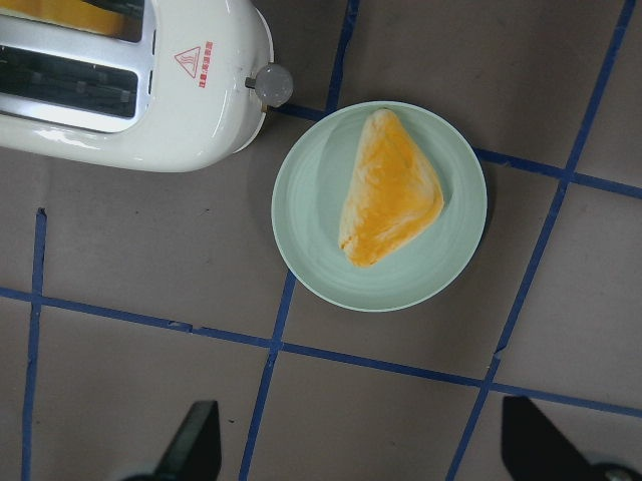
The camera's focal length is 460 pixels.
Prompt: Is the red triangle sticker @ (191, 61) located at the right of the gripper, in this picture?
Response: No

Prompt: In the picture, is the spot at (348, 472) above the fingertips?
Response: No

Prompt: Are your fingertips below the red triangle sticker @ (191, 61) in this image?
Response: Yes

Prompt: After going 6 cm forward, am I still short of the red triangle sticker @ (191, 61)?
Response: Yes

